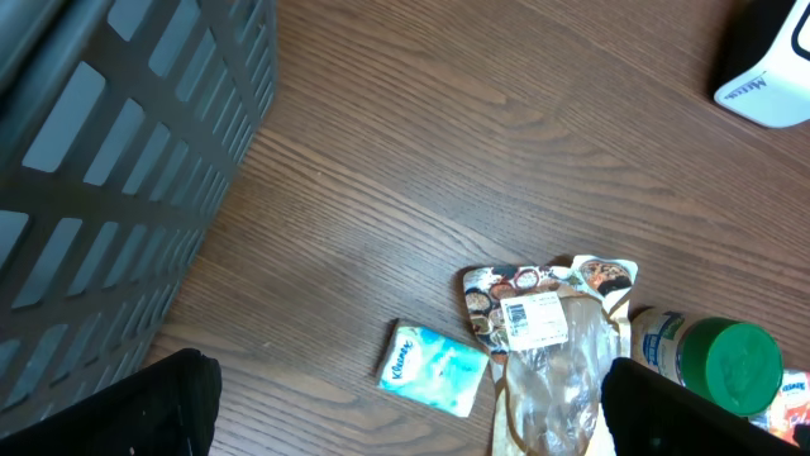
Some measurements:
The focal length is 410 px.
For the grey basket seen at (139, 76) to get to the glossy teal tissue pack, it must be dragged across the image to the right.
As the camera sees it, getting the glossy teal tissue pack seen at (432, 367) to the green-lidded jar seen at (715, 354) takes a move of 200 mm to the right, 16 mm up and 21 mm back.
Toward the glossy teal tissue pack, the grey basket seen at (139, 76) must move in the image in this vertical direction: down.
